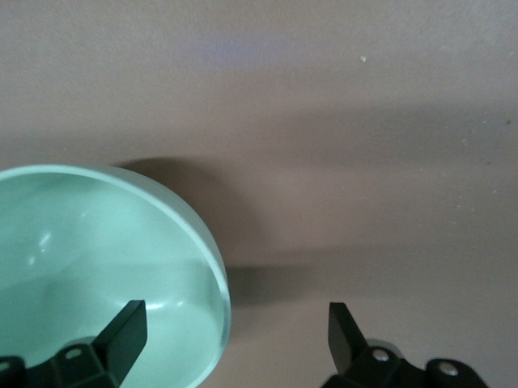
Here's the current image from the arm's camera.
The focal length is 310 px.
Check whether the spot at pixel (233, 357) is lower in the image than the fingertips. Yes.
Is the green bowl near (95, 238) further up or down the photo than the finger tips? Up.
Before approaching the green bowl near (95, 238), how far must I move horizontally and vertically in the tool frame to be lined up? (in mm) 86 millimeters left, then 32 millimeters up.
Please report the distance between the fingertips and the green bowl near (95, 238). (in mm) Approximately 94 millimeters.
